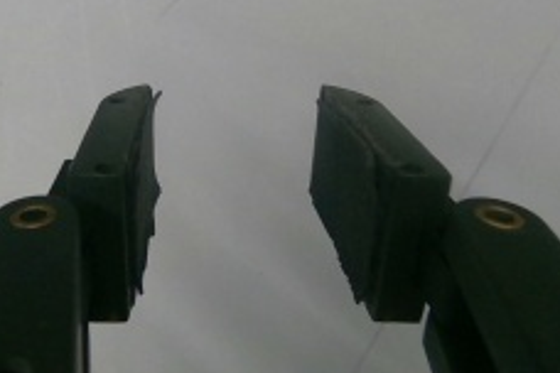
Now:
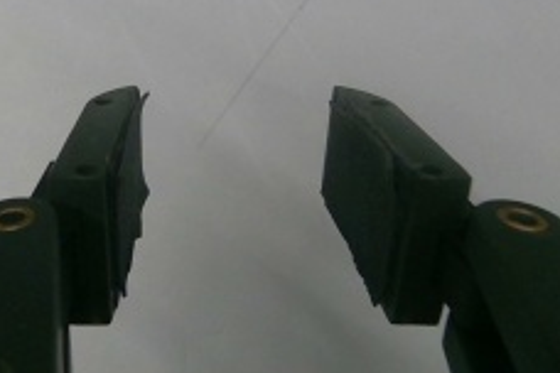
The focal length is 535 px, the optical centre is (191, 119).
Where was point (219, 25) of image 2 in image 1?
hidden
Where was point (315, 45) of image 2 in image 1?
hidden
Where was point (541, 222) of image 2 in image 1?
on the gripper
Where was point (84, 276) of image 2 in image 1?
on the gripper
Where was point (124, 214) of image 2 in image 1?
on the gripper
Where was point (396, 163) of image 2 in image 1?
on the gripper
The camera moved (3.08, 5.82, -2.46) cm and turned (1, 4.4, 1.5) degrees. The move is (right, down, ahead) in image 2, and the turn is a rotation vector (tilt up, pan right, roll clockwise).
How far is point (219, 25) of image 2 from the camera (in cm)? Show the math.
Same point in image 1: hidden, so can't triangulate
Depth by eye ≈ 18.4 cm
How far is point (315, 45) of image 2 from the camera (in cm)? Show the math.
Same point in image 1: hidden, so can't triangulate
Depth by eye ≈ 17.5 cm
